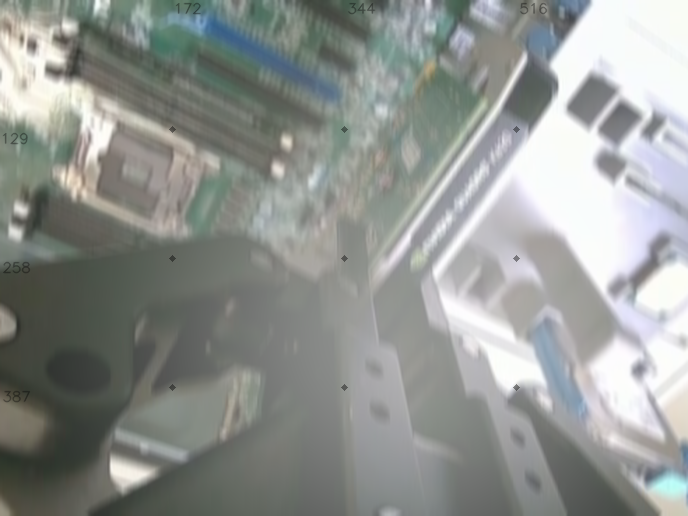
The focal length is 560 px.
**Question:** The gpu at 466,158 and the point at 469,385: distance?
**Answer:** Approx. 2.1 inches

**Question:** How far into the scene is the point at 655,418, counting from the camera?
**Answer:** Approx. 15.9 inches

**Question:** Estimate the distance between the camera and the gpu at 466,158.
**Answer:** Approx. 5.1 inches

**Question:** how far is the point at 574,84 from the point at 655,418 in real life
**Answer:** Approx. 11.9 inches

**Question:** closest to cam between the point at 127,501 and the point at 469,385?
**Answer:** The point at 127,501

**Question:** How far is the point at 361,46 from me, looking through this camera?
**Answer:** Approx. 13.8 inches

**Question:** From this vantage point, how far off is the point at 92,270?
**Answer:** Approx. 3.3 inches

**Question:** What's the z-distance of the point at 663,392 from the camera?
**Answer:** Approx. 21.0 inches

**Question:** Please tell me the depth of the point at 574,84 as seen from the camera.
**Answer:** Approx. 8.5 inches

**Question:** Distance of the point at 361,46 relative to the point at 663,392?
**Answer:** Approx. 17.5 inches

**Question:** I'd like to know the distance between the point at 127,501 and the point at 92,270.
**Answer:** Approx. 1.5 inches

